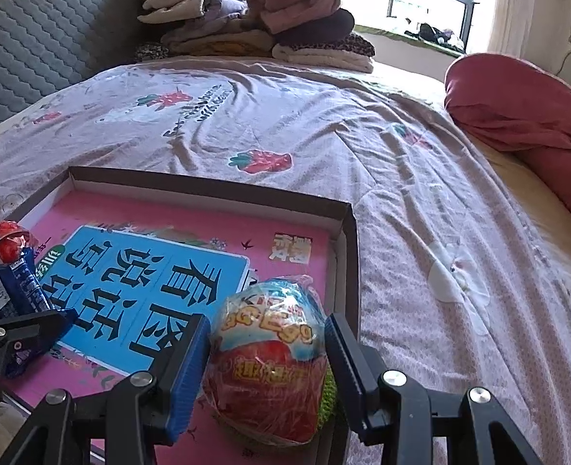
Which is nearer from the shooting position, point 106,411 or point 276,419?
point 106,411

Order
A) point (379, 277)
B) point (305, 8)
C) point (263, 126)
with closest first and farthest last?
point (379, 277) → point (263, 126) → point (305, 8)

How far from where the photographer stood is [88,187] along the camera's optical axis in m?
0.270

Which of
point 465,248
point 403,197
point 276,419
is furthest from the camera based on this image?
point 403,197

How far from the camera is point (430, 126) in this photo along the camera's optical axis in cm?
50.6

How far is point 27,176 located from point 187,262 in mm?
298

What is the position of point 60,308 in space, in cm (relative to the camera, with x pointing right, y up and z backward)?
(-15.7, -5.2, -16.1)

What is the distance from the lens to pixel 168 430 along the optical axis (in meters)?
0.059

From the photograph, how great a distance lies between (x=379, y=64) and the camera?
125.7 cm

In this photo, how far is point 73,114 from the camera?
443mm

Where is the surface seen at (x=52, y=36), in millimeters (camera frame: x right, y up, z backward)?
(-733, 649, -583)

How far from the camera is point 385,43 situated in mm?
2186

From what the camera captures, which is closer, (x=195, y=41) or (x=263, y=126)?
(x=263, y=126)

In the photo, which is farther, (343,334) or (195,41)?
(195,41)

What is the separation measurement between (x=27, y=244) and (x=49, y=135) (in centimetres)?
34.6

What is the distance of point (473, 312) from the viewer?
196 mm

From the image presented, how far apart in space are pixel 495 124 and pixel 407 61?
224.7 centimetres

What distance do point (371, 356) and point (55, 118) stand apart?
649 mm

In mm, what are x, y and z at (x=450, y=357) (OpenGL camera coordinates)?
(112, -82, -166)

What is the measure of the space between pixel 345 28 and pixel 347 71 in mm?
181

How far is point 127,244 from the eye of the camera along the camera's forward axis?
8.62 inches

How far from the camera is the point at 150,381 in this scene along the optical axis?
0.070 m

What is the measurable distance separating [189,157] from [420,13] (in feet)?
11.258
